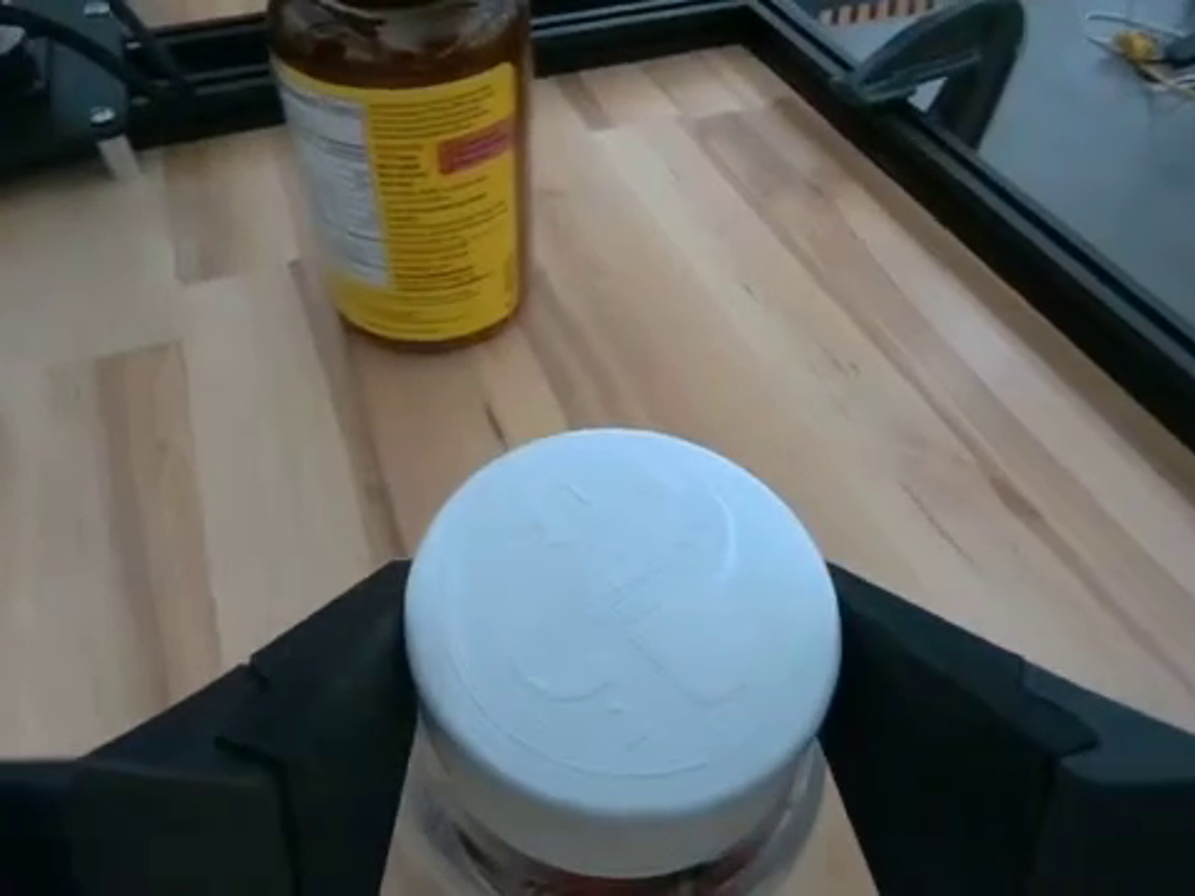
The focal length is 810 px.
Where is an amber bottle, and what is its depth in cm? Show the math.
Position in the image: (402, 155)
Edges: (302, 172), (526, 172)
Apparent size = 526 - 302 = 224 px
Physical size: about 6.6 cm
Depth = focal length * physical size / apparent size = 810 * 6.6 / 224 = 23.9 cm
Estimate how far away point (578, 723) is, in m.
0.083
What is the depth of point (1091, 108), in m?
2.081
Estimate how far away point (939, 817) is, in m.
0.073
